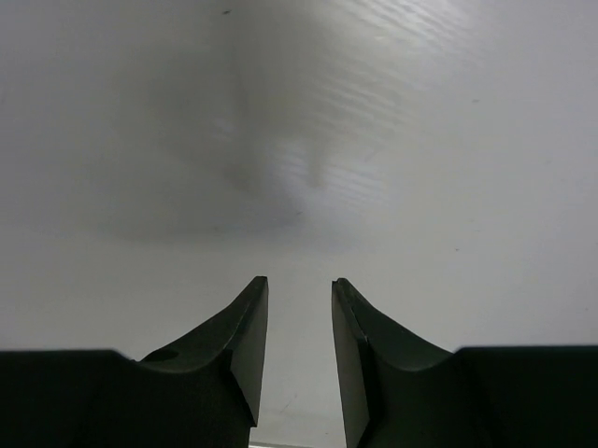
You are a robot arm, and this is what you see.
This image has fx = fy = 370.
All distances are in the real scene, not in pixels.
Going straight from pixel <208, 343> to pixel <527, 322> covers 24.5 centimeters.
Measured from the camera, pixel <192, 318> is 22.1 centimeters away.
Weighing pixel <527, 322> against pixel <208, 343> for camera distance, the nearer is pixel <208, 343>.
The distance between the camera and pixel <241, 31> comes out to 12.5 centimeters.
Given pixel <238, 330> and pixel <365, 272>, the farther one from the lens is pixel <365, 272>.
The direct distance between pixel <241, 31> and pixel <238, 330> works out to 10.0 centimeters.
